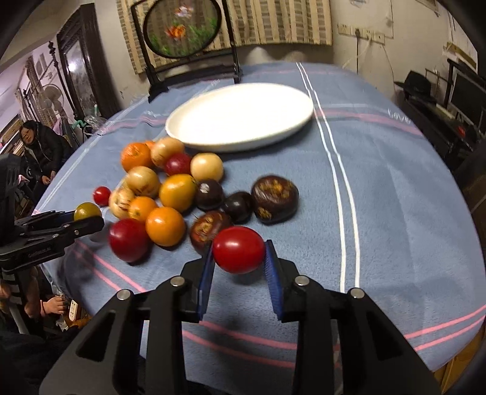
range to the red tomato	104 mm
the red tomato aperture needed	32 mm
